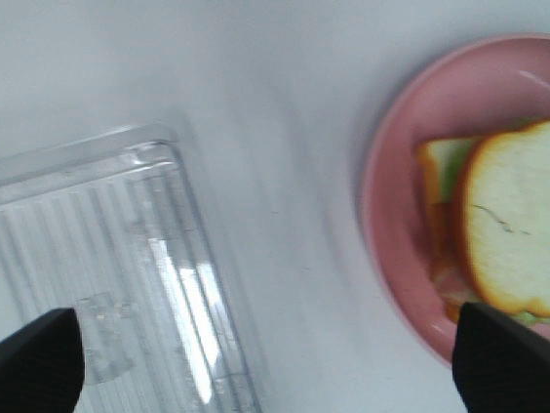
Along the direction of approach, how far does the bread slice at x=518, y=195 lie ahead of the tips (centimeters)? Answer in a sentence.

The remaining forward travel before the fingers are even with the bread slice at x=518, y=195 is 13.4 cm.

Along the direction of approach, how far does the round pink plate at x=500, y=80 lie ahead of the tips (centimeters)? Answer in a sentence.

The remaining forward travel before the fingers are even with the round pink plate at x=500, y=80 is 20.2 cm.

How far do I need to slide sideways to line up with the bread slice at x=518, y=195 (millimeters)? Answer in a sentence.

Lining my fingers up with the bread slice at x=518, y=195 takes a sideways move of 131 mm to the right.

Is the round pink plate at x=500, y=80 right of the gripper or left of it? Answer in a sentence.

To line up with the round pink plate at x=500, y=80, the gripper must shift right.

